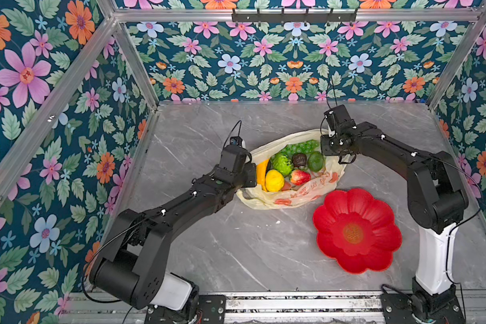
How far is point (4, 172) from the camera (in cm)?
56.8
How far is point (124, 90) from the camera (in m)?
1.067
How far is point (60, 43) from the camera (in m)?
0.753
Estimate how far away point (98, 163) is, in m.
0.918
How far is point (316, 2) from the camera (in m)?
0.938
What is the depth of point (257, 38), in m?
1.041
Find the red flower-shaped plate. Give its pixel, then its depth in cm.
(357, 230), 89.1 cm
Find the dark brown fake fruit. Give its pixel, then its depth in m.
(300, 160), 0.997 m
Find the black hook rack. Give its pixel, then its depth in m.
(258, 17), 0.935 m
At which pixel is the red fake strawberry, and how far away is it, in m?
(298, 177), 0.963 m
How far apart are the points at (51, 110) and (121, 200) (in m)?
0.438
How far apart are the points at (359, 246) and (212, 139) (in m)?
0.632
